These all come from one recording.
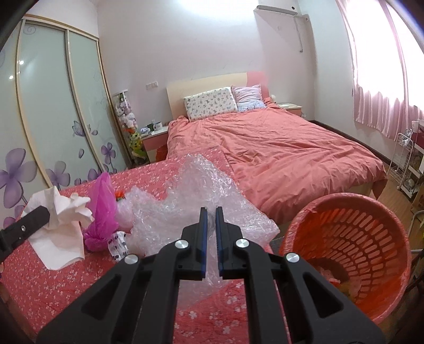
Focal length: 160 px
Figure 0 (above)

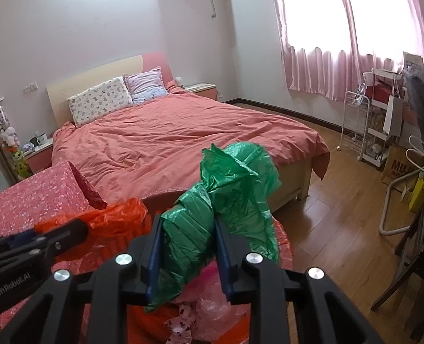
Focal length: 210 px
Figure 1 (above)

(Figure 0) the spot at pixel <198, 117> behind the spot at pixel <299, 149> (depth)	3.5 ft
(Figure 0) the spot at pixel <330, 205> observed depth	0.9 ft
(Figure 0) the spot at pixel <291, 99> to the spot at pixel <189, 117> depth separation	1.2 ft
